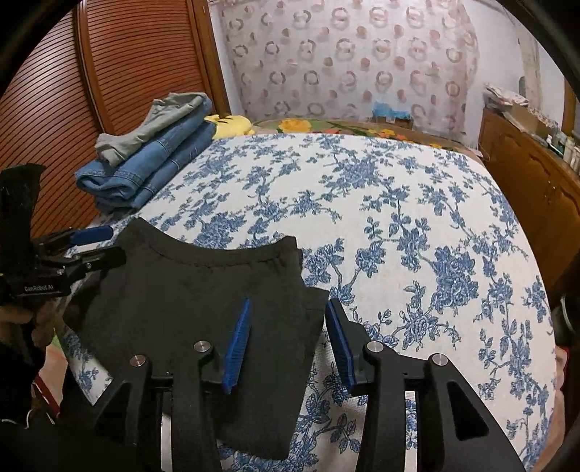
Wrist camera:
Query: So how far away from us is pixel (420, 330) in this picture? Answer in m.
Result: Approximately 0.125 metres
Query: Is pixel (157, 231) at less than 0.4 metres from the camera?
Result: Yes
Query: What's the straight distance from pixel (439, 257) over to pixel (420, 330)? Answer in m.
Result: Approximately 0.071 metres
Query: How far does pixel (311, 182) sit from pixel (302, 259)? Answer in m.
Result: Approximately 0.116 metres
Query: Please report the distance between the lens and pixel (439, 257). Answer in m.
Result: Approximately 0.161 metres
Query: how far between pixel (157, 231) and pixel (334, 203)
Answer in m.
Result: Approximately 0.186 metres
Query: pixel (311, 182) or pixel (409, 194) nearer to camera
Result: Pixel (409, 194)
Query: between pixel (334, 203) and pixel (302, 259) which is further from camera
Result: Pixel (334, 203)
